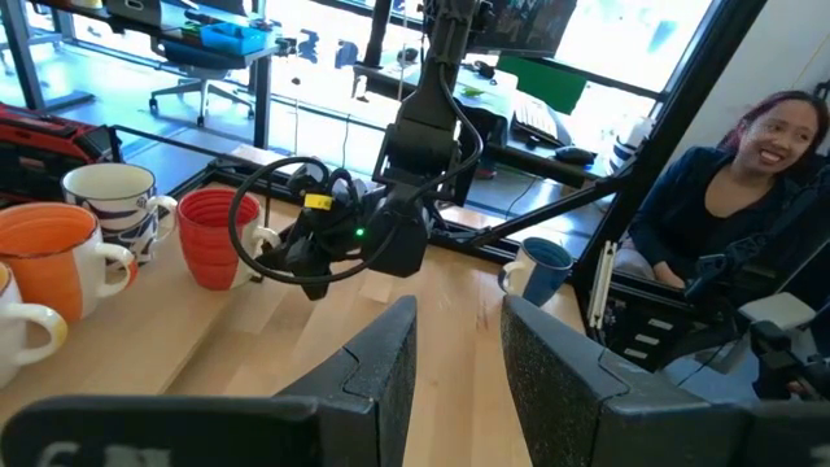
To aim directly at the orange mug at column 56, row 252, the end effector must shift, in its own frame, down.
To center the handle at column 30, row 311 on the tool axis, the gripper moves 32 centimeters to the left and 11 centimeters down.
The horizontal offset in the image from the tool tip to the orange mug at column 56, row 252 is 33 centimeters to the left.
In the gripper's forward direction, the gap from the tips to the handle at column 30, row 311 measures 20 centimeters.
